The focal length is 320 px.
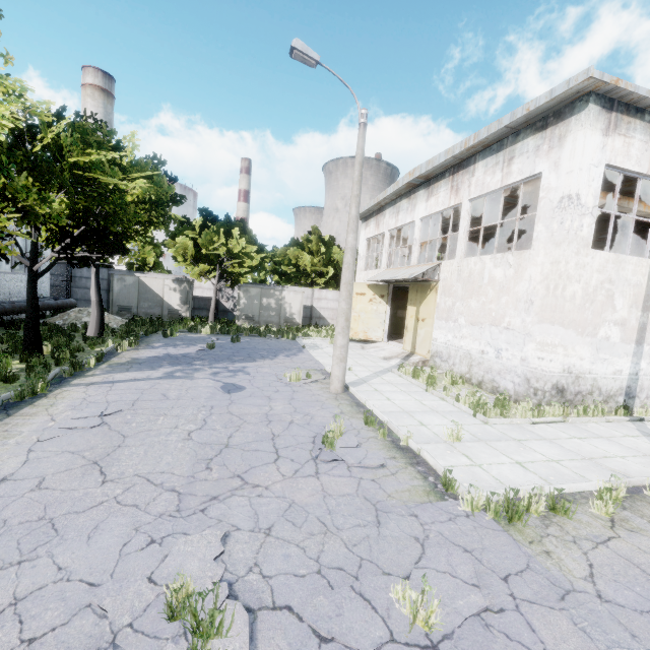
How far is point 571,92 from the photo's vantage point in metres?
9.82

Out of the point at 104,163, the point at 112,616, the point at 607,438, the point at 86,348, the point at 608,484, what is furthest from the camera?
the point at 86,348

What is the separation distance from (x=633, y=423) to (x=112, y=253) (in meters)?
18.8

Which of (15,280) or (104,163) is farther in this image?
(15,280)

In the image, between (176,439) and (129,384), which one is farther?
(129,384)

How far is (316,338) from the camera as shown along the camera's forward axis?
911 inches

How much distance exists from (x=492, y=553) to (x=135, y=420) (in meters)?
7.11

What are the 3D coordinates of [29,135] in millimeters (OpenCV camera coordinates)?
(-8880, -5701, 9781)

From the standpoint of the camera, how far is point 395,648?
9.78 ft

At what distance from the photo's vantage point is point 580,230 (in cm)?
1009

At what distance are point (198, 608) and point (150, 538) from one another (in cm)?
124

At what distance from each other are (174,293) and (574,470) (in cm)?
2539

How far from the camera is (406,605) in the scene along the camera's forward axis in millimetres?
3281

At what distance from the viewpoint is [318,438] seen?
7137 mm

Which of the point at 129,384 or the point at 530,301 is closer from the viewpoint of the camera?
the point at 129,384

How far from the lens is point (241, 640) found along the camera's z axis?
2.86 metres

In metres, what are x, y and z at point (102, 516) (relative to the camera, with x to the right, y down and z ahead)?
(-2.93, 2.52, 4.27)

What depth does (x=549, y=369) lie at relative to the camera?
34.1ft

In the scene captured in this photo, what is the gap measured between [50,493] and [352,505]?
4.37 metres

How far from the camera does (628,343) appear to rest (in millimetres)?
11164

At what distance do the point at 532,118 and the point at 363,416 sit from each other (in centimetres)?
1179

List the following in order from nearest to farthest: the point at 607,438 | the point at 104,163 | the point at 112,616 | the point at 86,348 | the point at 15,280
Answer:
the point at 112,616
the point at 607,438
the point at 104,163
the point at 86,348
the point at 15,280

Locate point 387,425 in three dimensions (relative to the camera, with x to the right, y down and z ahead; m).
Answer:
(1.59, 2.54, 8.27)
